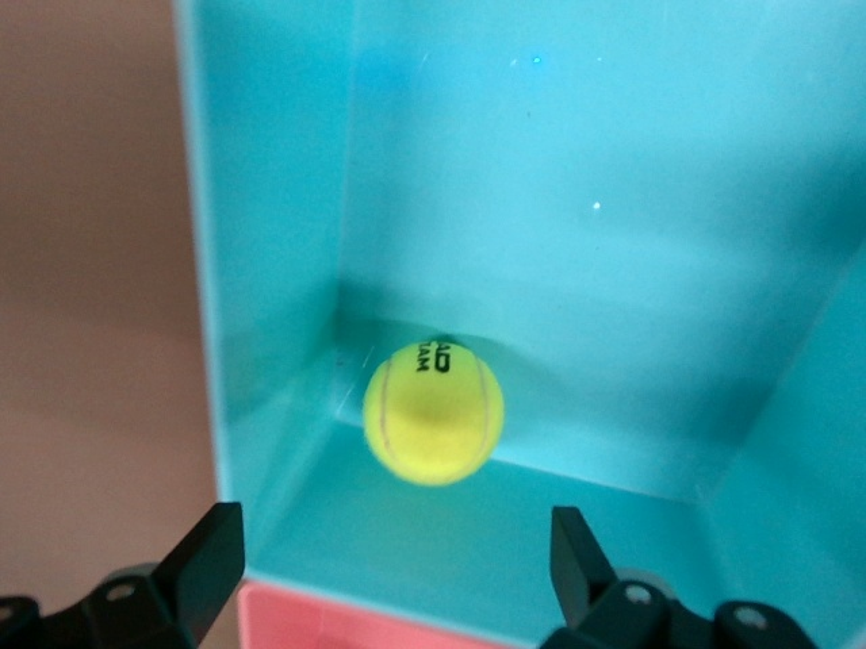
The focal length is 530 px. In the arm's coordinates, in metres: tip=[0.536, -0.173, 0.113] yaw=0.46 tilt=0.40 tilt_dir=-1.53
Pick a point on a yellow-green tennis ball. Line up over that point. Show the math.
Yellow-green tennis ball: at (435, 409)
Where the gripper would land: (433, 402)
Error right in the picture ≈ 0.001 m
Error up in the picture ≈ -0.003 m
Picture right, in the arm's axes = (cos(yaw), sin(yaw)) = (cos(0.46), sin(0.46)) = (0.896, 0.444)
Picture up, in the arm's axes = (-sin(yaw), cos(yaw)) = (-0.444, 0.896)
Move = error right * picture right + error up * picture up = 0.001 * (0.896, 0.444) + (-0.003) * (-0.444, 0.896) = (0.002, -0.002) m
Target = tip + move = (0.536, -0.173) + (0.002, -0.002) = (0.538, -0.175) m
Distance to move = sqrt(0.002^2 + (-0.002)^2) = 0.003 m
Lined up already (within 0.02 m)? 0.003 < 0.02, so yes
